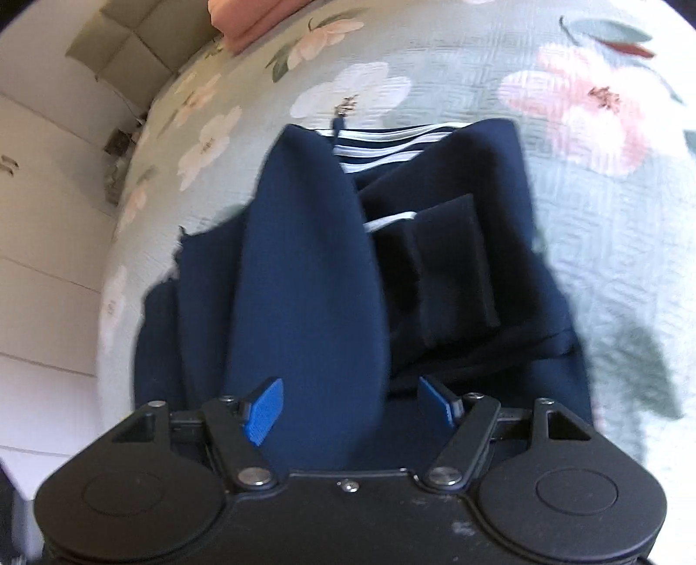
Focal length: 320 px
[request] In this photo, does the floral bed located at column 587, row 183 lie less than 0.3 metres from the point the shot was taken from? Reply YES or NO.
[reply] YES
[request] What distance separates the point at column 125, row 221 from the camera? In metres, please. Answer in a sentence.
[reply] The distance between the lens and the point at column 125, row 221 is 0.696 metres.
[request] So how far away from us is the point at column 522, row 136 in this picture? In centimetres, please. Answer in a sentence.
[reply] The distance between the lens and the point at column 522, row 136 is 24.1 centimetres.
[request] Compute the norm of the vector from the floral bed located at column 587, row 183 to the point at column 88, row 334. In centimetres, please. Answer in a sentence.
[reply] Between the floral bed located at column 587, row 183 and the point at column 88, row 334, the distance is 167.7 centimetres.
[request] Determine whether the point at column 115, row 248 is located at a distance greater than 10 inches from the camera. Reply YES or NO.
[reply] YES
